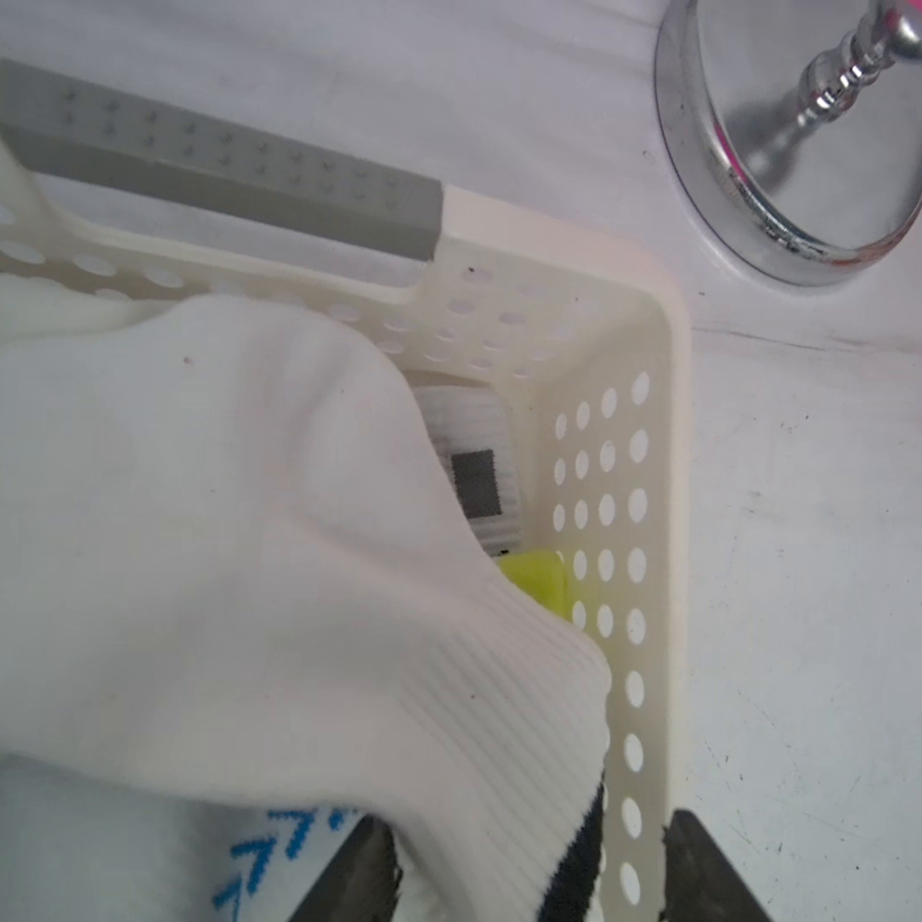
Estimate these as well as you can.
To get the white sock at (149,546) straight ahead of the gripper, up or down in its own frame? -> Up.
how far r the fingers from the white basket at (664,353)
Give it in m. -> 0.107 m.
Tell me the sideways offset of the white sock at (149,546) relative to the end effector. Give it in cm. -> 6.1 cm to the left.
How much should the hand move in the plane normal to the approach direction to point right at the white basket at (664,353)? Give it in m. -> 0.039 m to the right; 0.056 m up.
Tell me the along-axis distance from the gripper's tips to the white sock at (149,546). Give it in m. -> 0.022 m.
